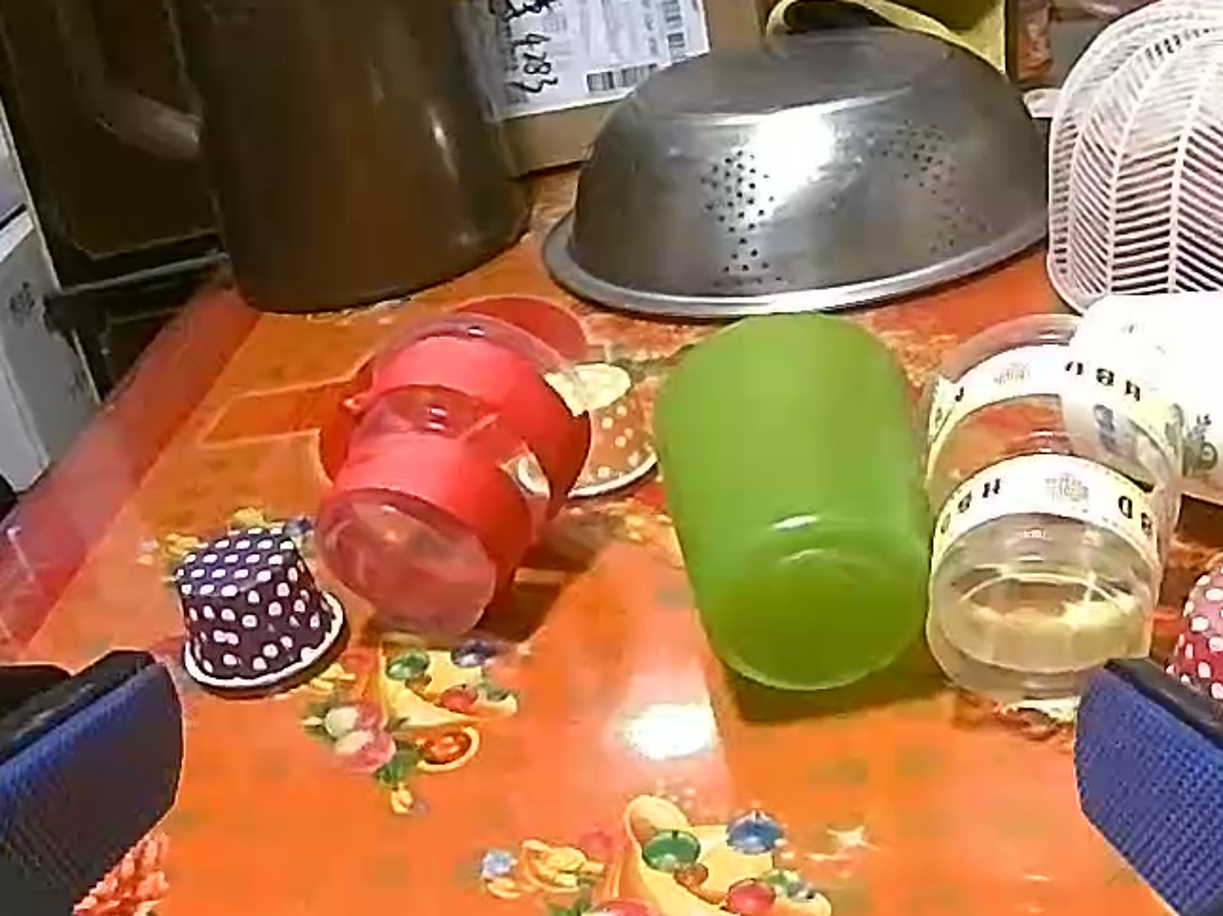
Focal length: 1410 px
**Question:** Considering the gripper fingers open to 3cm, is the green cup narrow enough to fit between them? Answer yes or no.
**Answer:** no

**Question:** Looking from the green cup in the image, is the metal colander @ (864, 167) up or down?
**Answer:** up

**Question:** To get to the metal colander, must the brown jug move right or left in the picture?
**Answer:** right

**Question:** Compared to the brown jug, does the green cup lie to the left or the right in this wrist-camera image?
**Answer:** right

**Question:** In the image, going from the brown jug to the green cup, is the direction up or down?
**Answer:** down

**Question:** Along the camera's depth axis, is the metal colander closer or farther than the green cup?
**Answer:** farther

